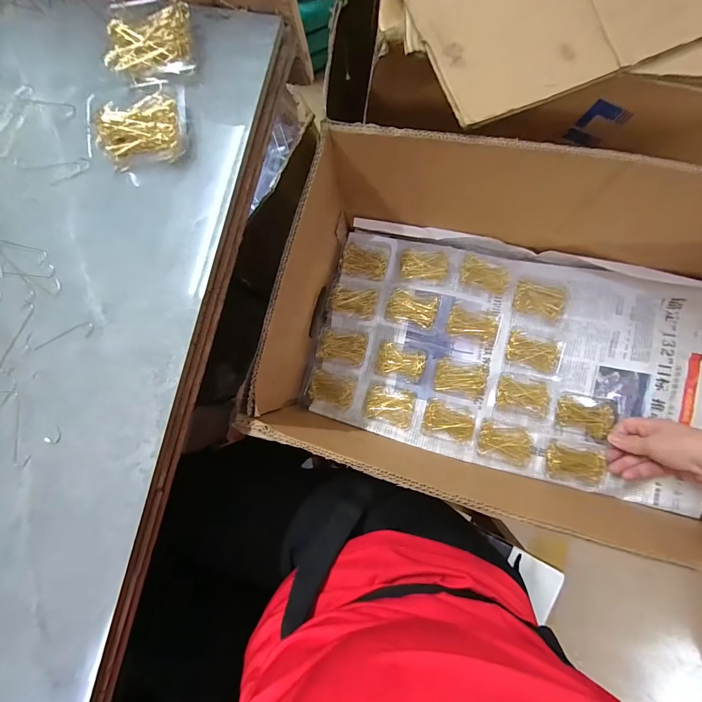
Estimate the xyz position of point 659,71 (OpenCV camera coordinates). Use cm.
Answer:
(31.1, -28.0, 36.2)

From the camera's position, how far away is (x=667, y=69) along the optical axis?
0.36 m

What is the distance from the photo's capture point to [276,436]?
339 millimetres

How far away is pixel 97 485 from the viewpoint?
0.28 m

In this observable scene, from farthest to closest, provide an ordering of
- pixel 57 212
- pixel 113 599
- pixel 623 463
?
1. pixel 623 463
2. pixel 57 212
3. pixel 113 599

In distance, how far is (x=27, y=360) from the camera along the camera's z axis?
0.30 metres

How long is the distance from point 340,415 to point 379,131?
0.37 metres

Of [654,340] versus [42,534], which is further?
[654,340]

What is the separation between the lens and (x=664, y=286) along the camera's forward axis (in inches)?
19.57

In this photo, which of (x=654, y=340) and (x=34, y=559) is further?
(x=654, y=340)

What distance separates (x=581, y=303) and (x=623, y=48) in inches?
11.43

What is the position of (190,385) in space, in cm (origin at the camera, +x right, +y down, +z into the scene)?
(-13.7, 3.0, 29.2)

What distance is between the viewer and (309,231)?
1.285 feet

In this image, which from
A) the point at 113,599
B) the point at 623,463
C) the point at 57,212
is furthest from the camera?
the point at 623,463

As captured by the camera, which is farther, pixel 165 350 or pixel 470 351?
pixel 470 351

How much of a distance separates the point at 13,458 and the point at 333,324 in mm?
399

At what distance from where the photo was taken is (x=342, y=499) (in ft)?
1.39

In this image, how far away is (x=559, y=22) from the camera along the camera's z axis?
1.135 ft

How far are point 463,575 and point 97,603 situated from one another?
1.045 feet

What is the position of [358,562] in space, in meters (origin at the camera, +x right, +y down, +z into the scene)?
(0.008, 0.218, 0.347)

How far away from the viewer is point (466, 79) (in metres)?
0.33

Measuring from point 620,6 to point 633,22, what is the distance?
0.02 meters
